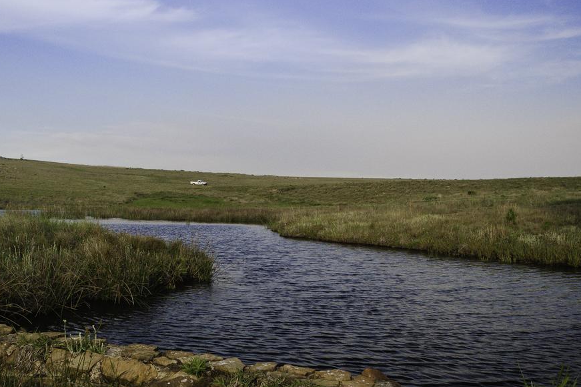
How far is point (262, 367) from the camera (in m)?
6.344
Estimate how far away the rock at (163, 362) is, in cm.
656.8
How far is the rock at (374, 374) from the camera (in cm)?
608.6
